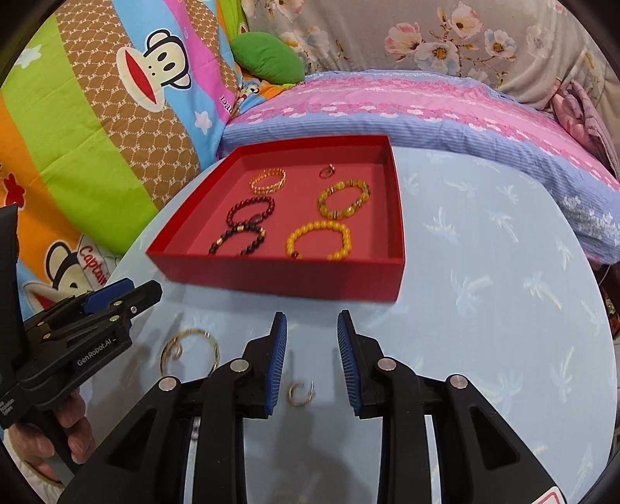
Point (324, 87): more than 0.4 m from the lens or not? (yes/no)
yes
